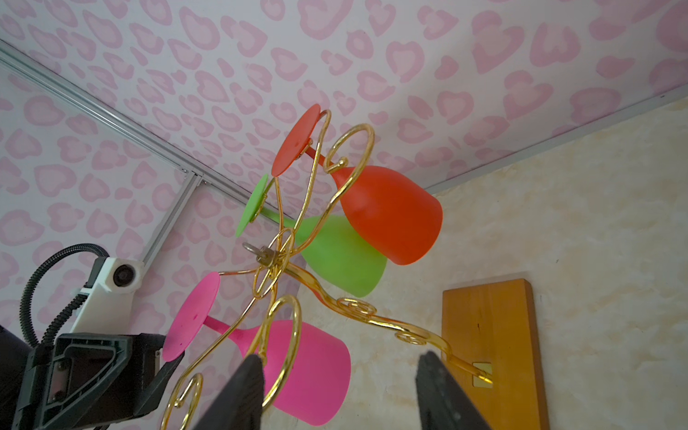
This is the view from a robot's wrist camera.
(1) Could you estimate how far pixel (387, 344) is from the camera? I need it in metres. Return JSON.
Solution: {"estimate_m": 0.551}
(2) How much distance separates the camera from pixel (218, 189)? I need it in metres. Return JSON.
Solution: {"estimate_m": 0.894}
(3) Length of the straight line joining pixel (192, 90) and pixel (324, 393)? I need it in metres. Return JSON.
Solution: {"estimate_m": 0.602}
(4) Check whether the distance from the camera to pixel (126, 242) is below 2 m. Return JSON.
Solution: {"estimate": true}
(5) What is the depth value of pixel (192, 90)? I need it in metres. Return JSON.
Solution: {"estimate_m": 0.632}
